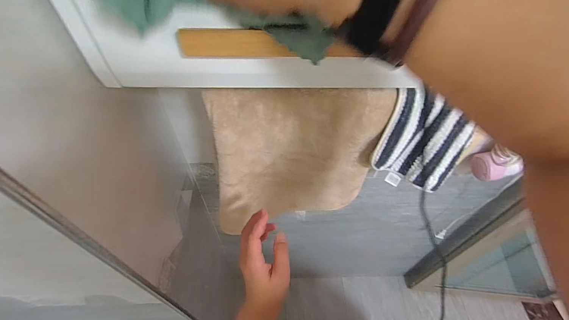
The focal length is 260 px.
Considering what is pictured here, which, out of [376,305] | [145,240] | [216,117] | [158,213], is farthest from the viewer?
[376,305]

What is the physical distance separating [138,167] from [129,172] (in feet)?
0.092

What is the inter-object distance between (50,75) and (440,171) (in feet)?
1.825

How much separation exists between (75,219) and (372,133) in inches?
17.00

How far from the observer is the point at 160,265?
1.640 feet

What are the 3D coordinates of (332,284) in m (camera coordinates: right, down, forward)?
(0.254, 0.654, 1.383)

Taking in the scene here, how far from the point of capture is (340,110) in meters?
0.420

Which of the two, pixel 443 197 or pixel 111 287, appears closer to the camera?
pixel 111 287

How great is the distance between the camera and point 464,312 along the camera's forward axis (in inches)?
52.25

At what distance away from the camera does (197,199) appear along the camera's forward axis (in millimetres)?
733

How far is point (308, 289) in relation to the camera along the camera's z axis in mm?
1343

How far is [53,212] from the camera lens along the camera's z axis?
0.261 m

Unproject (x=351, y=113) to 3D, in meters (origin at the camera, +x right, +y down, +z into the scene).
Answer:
(0.108, -0.075, 0.424)

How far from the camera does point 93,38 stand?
0.272 metres

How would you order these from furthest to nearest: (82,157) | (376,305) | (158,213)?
1. (376,305)
2. (158,213)
3. (82,157)

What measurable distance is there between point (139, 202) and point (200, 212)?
326 mm

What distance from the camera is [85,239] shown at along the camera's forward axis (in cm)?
30.5

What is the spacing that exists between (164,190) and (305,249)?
3.272 feet

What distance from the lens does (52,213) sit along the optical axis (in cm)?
26.0

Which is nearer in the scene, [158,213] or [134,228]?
[134,228]

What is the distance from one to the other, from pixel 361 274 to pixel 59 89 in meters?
1.504

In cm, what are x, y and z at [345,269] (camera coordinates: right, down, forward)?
(32.9, 58.7, 141.7)

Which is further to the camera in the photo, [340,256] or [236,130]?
[340,256]
